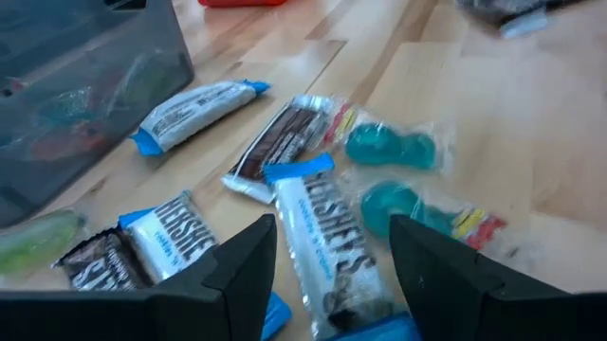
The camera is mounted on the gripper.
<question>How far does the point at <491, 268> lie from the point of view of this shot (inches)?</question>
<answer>It's about 2.6 in away.</answer>
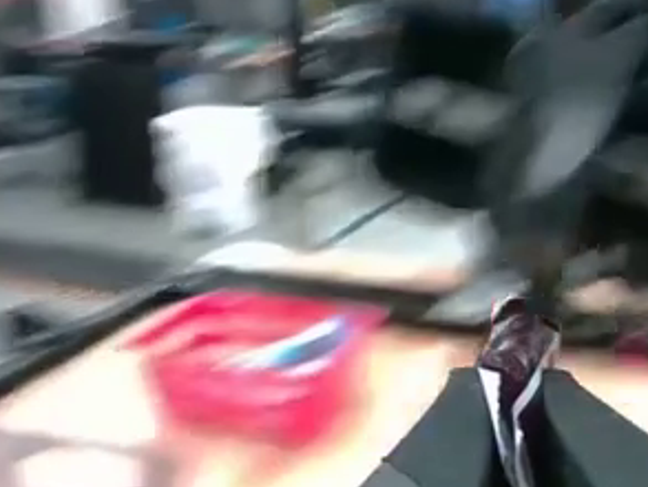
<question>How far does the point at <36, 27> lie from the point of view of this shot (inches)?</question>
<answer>It's about 185.1 in away.</answer>
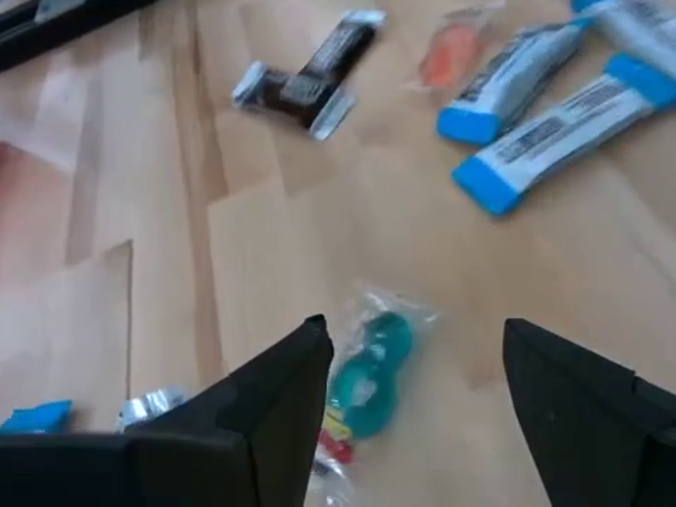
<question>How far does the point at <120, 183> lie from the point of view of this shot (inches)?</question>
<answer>It's about 11.2 in away.</answer>
